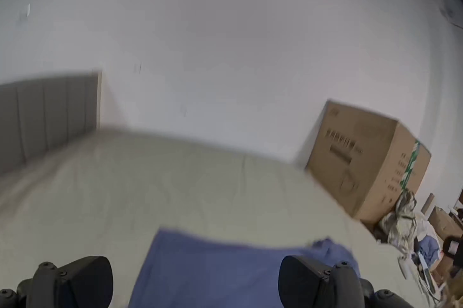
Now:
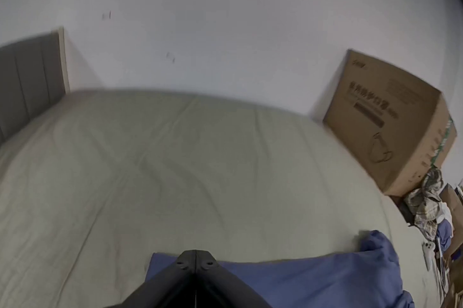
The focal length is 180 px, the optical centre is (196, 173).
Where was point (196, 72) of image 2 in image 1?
[201, 125]
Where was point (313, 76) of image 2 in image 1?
[295, 128]
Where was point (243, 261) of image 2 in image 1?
[215, 238]
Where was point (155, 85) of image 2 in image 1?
[169, 132]
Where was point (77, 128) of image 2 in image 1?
[111, 154]
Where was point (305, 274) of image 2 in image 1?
[259, 254]
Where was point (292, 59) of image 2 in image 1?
[277, 116]
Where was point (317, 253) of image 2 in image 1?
[271, 244]
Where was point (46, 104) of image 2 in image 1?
[82, 132]
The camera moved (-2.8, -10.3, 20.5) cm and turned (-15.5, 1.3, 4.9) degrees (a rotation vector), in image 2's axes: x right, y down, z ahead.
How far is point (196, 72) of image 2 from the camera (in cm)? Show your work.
Match in image 1: (201, 125)
Lens distortion: too large to triangulate
Depth ~ 78.4 cm
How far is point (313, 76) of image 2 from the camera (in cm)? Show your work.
Match in image 1: (295, 128)
Lens distortion: too large to triangulate
Depth ~ 73.4 cm
